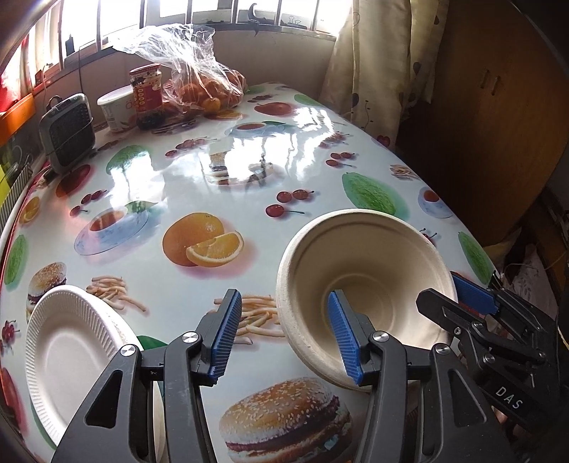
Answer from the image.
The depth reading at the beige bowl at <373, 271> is 16.3 cm.
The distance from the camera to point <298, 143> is 33.5 cm.
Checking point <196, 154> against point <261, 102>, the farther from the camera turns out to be point <261, 102>.
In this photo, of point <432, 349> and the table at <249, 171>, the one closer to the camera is point <432, 349>.
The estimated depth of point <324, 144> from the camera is 34.5 cm.
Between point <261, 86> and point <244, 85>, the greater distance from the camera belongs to point <261, 86>.
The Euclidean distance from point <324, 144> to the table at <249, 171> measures 15.4 cm.
